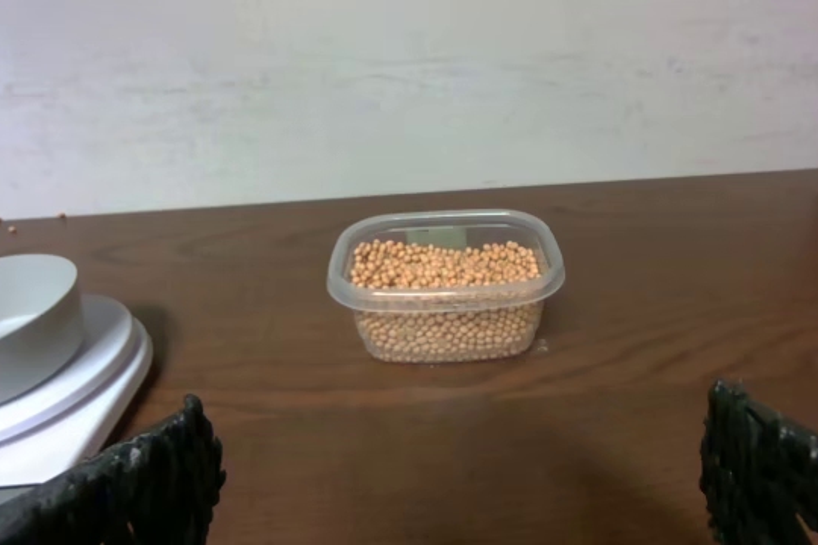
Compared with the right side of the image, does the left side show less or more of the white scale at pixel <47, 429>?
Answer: more
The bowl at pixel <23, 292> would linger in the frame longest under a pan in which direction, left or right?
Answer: left
